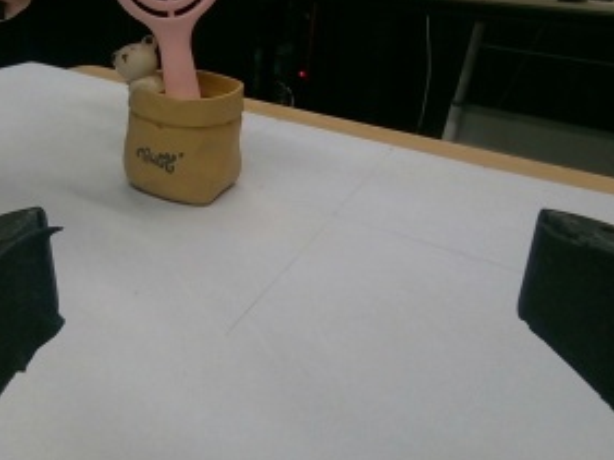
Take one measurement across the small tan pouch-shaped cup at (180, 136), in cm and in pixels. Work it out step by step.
Actual size ≈ 7.5 cm
Edges: (127, 135), (238, 139)
Size in the image = √((238 - 127)² + (139 - 135)²) = 111 px
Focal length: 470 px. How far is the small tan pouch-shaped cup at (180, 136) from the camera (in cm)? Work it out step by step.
Depth = focal length × actual size / size in the image = 470 × 7.5 / 111 = 31.8 cm
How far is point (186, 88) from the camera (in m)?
0.31
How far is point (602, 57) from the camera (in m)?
1.36
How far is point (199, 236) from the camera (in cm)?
29.4
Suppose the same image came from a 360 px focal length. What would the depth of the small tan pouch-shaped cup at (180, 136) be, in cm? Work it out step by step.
Depth = focal length × actual size / size in the image = 360 × 7.5 / 111 = 24.3 cm
